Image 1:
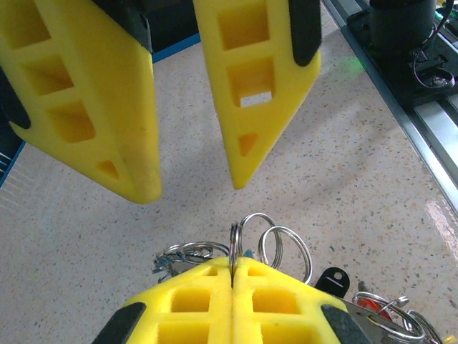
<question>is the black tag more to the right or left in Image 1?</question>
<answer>Right.</answer>
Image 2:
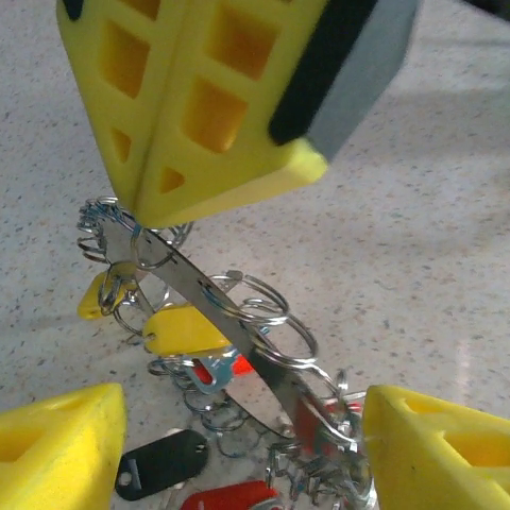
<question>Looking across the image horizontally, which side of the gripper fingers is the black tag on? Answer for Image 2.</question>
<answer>Left.</answer>
